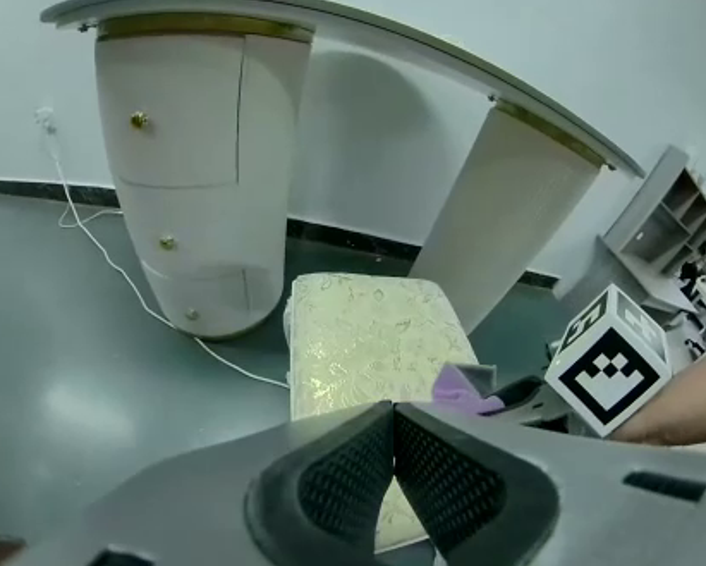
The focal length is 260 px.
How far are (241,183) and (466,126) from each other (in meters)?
0.744

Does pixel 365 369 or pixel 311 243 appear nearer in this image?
pixel 365 369

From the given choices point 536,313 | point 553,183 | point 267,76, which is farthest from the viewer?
point 536,313

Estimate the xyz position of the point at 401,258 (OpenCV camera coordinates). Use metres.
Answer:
(0.218, -0.110, 1.160)

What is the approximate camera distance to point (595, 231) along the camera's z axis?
39.24 inches

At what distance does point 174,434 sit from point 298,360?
1.743 feet

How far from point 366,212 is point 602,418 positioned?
97.5 centimetres

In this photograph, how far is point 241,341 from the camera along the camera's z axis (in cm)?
73.5

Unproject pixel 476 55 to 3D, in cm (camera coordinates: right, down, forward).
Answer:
(14.1, -27.7, 23.0)

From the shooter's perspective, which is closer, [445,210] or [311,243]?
[445,210]

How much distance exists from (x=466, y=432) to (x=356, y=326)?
263 millimetres

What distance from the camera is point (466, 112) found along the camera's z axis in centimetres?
71.1

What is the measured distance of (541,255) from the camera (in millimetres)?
1133

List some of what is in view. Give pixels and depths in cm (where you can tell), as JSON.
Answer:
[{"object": "white curved counter", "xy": [332, 33]}, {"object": "seat", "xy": [368, 331], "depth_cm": 33.0}, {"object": "rounded cabinet", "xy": [186, 186], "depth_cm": 38.2}]

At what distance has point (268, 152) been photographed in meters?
0.436

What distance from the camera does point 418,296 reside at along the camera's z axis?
1.298ft

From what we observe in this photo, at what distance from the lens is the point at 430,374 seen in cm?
30.2

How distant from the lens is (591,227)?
985mm
